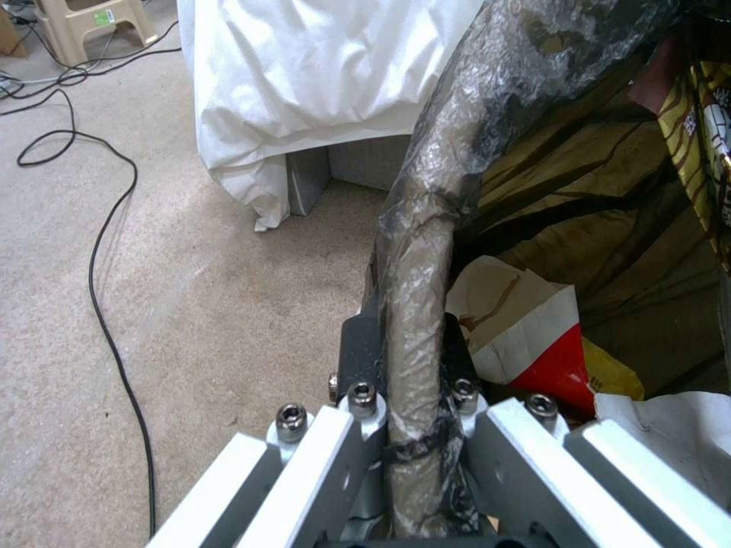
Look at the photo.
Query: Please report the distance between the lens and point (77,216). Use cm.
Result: 82.8 cm.
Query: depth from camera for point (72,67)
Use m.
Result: 1.382 m.
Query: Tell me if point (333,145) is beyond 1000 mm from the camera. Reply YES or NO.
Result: NO.
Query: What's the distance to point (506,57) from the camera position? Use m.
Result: 0.105 m.
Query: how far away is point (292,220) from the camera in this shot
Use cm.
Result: 73.8 cm.
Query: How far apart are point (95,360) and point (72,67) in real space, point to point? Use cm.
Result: 124.4 cm.
